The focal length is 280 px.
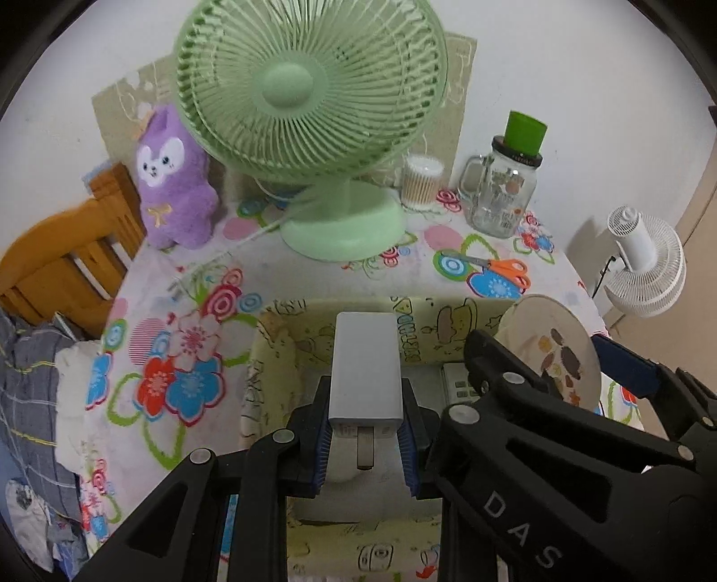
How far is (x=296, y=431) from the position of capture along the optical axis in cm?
7.8

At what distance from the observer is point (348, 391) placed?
0.092 meters

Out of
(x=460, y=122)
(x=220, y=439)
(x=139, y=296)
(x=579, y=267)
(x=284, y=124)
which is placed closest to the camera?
(x=284, y=124)

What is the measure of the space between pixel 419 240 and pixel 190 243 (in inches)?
12.74

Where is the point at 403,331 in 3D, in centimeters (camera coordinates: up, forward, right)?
(-1.3, 19.1, 3.0)

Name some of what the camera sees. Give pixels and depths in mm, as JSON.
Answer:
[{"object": "grey power adapter", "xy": [366, 369], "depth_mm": 98}, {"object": "flower-pattern tablecloth", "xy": [179, 350], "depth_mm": 252}, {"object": "open fabric storage box", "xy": [278, 357], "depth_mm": 173}]

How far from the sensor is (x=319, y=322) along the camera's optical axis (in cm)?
18.2

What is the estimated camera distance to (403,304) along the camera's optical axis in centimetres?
17.3

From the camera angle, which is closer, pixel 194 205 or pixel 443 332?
pixel 443 332

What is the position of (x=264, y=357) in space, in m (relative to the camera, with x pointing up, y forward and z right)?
(-0.026, 0.154, -0.057)

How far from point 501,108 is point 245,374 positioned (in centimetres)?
52.9

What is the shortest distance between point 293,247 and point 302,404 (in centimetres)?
20.3

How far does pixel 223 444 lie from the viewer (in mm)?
202

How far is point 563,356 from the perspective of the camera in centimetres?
10.9

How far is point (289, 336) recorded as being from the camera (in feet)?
0.614

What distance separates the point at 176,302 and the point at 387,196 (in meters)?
0.323

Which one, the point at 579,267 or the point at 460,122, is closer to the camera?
the point at 460,122

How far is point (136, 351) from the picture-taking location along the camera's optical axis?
0.245 metres
